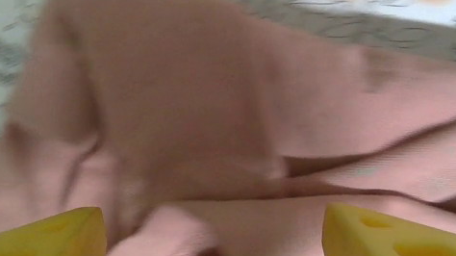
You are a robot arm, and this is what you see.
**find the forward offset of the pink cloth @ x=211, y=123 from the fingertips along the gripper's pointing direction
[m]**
About 0.034 metres.

